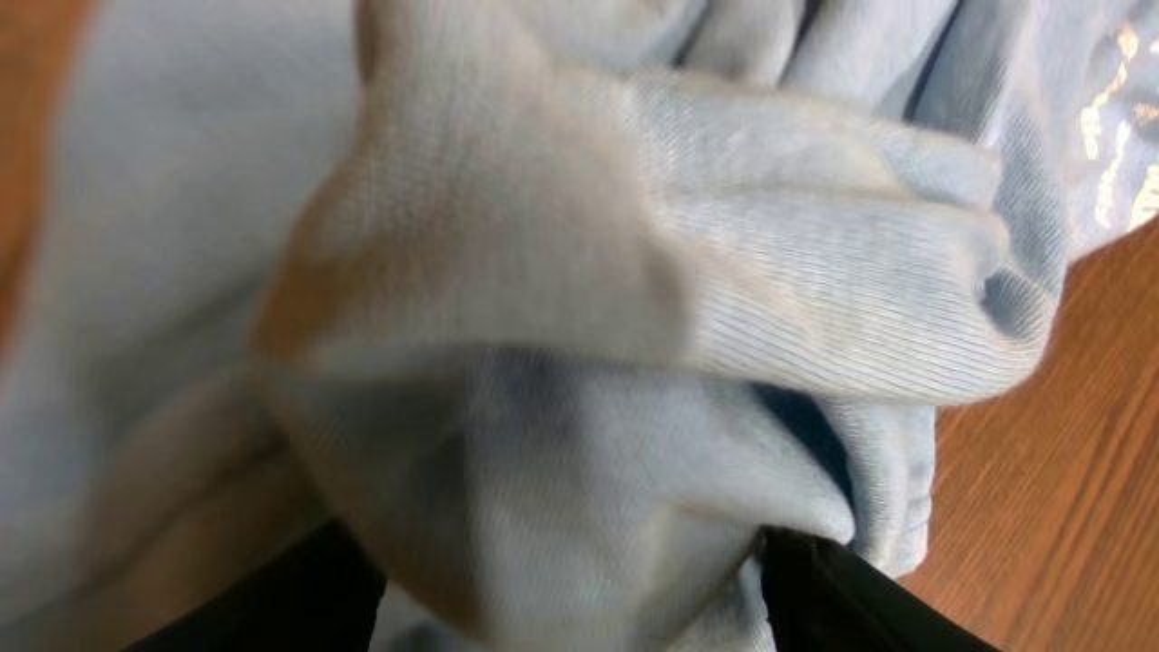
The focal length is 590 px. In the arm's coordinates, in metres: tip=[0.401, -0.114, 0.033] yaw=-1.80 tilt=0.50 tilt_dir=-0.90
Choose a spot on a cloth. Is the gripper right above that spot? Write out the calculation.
Cloth: at (674, 205)
Going straight down, the gripper lands at: (575, 535)
Offset right in the image ~ 0.009 m
Offset up in the image ~ 0.051 m
Image right, in the arm's axes = (cos(yaw), sin(yaw)) = (cos(-1.80), sin(-1.80)) = (-0.227, -0.974)
Image up, in the arm's axes = (-sin(yaw), cos(yaw)) = (0.974, -0.227)
Move = offset right * image right + offset up * image up = 0.009 * (-0.227, -0.974) + 0.051 * (0.974, -0.227) = (0.048, -0.020) m
Target = tip + move = (0.401, -0.114) + (0.048, -0.020) = (0.449, -0.134) m
Distance to move = sqrt(0.048**2 + (-0.020)**2) = 0.052 m
Lined up (within 0.02 m)? 0.052 >= 0.02, so no
